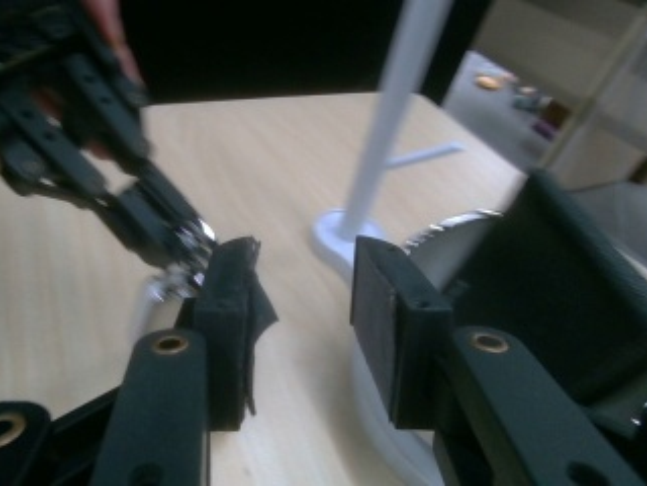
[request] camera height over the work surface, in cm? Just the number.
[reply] 24.0
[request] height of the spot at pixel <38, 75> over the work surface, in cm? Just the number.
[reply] 15.9
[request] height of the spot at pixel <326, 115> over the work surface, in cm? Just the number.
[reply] 0.0
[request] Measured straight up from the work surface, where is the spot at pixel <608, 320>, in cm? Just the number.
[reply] 12.4
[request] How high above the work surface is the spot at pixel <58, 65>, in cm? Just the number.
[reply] 16.1
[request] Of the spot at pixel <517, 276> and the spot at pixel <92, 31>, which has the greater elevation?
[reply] spot at pixel <92, 31>
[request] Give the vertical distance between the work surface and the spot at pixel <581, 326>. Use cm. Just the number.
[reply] 11.3
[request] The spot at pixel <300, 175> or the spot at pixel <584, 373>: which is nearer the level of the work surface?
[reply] spot at pixel <300, 175>
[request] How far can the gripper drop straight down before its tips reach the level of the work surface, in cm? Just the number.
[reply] 15.9
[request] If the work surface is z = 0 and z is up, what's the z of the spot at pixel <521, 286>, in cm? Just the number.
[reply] 10.1
